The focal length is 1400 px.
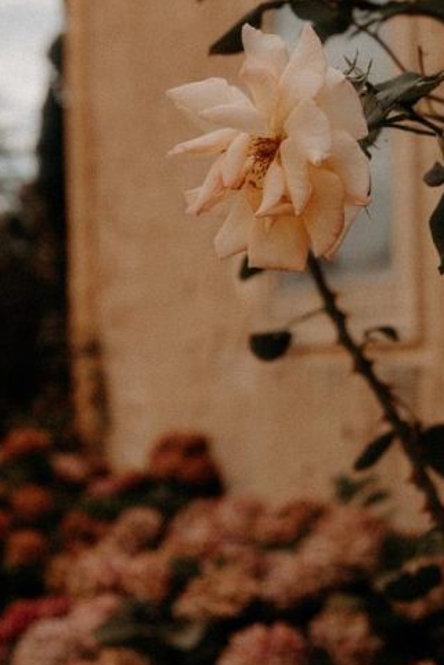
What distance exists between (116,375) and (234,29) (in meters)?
4.11

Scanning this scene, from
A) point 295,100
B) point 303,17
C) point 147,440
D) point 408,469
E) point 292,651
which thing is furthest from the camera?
point 147,440

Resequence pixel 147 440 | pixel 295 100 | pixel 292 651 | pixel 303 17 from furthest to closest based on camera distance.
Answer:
pixel 147 440, pixel 292 651, pixel 303 17, pixel 295 100

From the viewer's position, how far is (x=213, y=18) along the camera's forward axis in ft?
15.4

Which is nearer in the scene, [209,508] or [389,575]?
[389,575]

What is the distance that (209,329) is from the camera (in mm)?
4771

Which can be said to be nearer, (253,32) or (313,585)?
(253,32)

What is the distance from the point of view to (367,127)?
923 millimetres

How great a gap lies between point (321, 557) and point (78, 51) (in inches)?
124

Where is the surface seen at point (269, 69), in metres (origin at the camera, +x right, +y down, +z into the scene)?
(0.03, -0.18, 0.95)

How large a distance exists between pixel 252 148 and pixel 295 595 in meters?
2.14

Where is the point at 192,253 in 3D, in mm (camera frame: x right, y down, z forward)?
(-101, -272, 4842)

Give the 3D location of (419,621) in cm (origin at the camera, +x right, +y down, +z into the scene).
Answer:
(41, 59, 287)

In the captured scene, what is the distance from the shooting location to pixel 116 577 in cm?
336

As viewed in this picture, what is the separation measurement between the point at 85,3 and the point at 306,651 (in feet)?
11.4

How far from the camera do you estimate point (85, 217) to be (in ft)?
18.4

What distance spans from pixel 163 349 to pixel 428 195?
5.35 ft

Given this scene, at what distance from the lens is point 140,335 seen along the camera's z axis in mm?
5292

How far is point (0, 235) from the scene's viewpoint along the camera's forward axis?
23.7ft

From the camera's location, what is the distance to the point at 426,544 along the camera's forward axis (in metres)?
1.61

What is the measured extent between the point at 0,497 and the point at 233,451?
2.67ft

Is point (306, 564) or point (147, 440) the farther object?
point (147, 440)

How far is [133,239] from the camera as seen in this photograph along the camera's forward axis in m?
5.30
